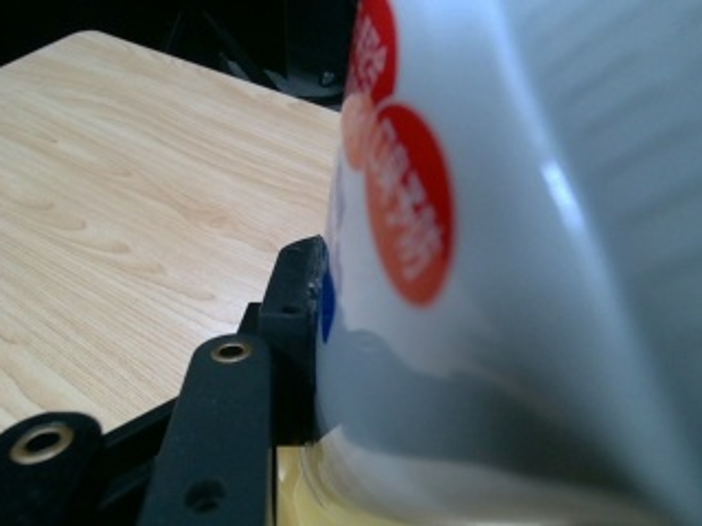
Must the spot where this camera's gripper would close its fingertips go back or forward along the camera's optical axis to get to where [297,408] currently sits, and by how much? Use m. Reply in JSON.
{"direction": "back", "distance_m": 0.027}

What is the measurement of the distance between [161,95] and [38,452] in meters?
0.497

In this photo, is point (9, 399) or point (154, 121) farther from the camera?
point (154, 121)

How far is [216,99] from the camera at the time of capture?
0.482m

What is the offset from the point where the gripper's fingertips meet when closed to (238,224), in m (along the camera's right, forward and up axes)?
(-0.094, 0.255, 0.036)

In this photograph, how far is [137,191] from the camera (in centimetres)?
39.3

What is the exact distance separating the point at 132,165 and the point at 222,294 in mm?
175

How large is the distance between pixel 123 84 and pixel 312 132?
0.226 metres

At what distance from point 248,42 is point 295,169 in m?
1.158

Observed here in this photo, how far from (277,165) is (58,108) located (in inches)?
9.87

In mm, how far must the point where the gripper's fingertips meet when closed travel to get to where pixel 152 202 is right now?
325

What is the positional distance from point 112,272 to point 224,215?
9.1 centimetres

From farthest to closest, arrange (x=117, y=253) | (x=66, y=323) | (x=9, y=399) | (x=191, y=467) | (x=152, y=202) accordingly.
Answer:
(x=152, y=202), (x=117, y=253), (x=66, y=323), (x=9, y=399), (x=191, y=467)

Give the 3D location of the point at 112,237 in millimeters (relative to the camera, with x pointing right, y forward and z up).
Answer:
(-181, 359, 19)

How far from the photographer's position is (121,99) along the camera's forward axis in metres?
0.484

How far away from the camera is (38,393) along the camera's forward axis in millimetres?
278

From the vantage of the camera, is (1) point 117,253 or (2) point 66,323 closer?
(2) point 66,323

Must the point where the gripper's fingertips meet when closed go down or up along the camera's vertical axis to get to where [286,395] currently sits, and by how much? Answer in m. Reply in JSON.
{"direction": "down", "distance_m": 0.017}

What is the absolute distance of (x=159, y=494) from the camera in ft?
0.171

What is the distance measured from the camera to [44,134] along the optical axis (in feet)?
1.463

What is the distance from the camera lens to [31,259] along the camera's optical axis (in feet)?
1.132

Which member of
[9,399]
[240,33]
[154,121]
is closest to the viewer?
[9,399]

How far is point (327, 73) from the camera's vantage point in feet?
4.744

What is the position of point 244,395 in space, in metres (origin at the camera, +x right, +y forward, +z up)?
(-0.015, 0.069, -0.019)

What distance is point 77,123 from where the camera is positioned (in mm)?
456

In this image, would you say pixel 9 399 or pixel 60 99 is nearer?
pixel 9 399

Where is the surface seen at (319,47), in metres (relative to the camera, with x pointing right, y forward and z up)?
(-0.093, 1.387, 0.631)
